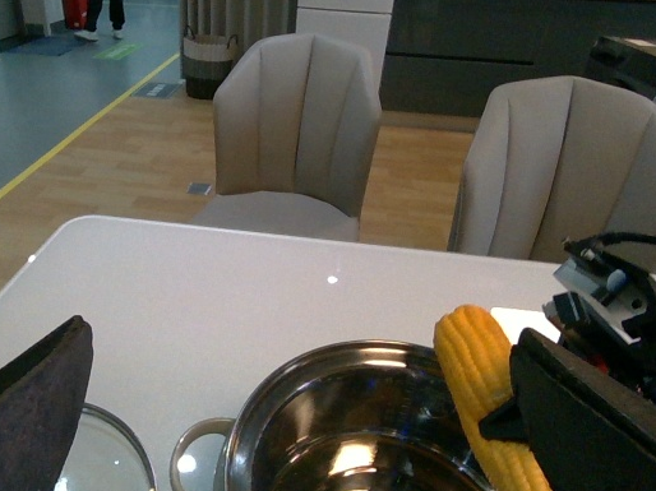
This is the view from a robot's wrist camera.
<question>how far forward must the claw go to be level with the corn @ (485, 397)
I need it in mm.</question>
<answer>That'd be 129 mm.</answer>
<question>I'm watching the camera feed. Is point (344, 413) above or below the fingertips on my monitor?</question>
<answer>In the image, point (344, 413) is below the fingertips.</answer>
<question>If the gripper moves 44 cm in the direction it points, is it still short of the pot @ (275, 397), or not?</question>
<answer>No</answer>
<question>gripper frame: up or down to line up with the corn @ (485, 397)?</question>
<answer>Go down.</answer>
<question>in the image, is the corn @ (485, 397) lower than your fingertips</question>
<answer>Yes.</answer>
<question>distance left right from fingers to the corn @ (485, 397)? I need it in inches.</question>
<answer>That's 5.0 in to the right.</answer>
